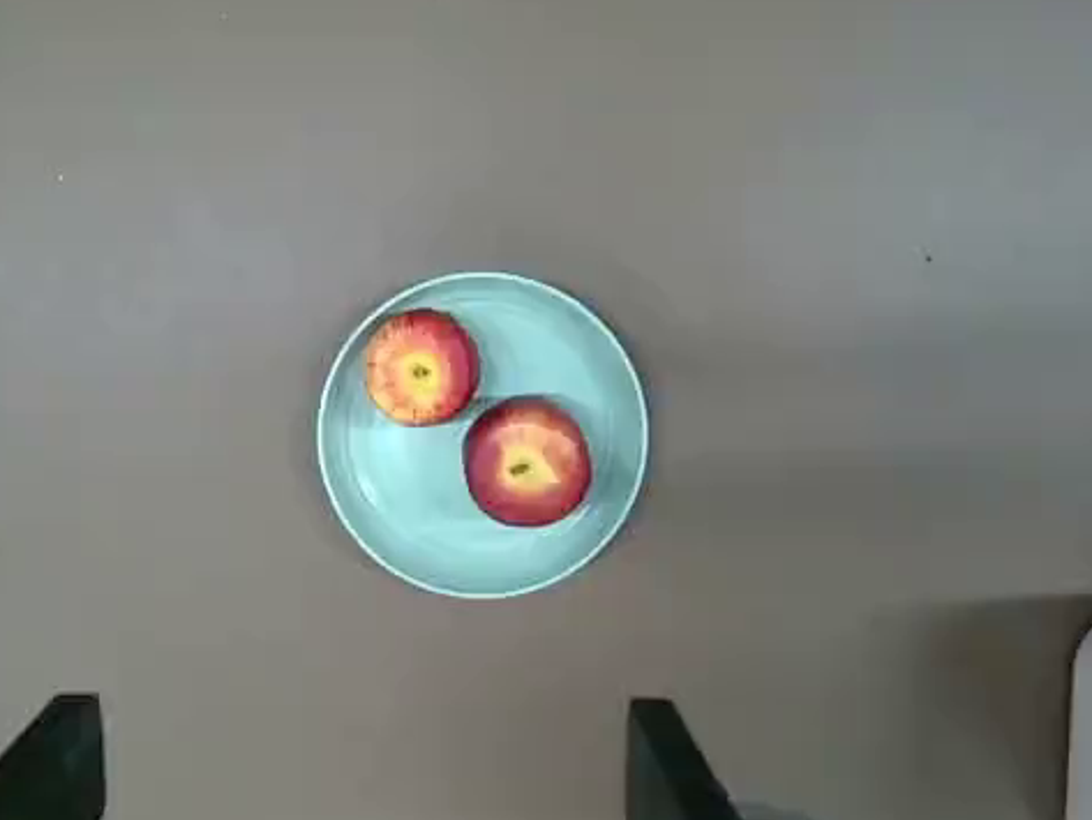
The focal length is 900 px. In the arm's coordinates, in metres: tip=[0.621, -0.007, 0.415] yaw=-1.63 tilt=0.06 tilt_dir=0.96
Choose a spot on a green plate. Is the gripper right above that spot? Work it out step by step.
Green plate: at (483, 564)
Spot straight below the gripper: (447, 440)
Error right in the image ≈ 0.023 m
Error up in the image ≈ -0.078 m
Image right, in the arm's axes = (cos(yaw), sin(yaw)) = (cos(-1.63), sin(-1.63)) = (-0.059, -0.998)
Image up, in the arm's axes = (-sin(yaw), cos(yaw)) = (0.998, -0.059)
Move = error right × image right + error up × image up = 0.023 × (-0.059, -0.998) + (-0.078) × (0.998, -0.059) = (-0.079, -0.018) m
Goal = tip + move = (0.621, -0.007) + (-0.079, -0.018) = (0.542, -0.025) m
Length of the move = √((-0.079)² + (-0.018)²) = 0.081 m
Lined up (within 0.02 m)? 0.081 ≥ 0.02, so no
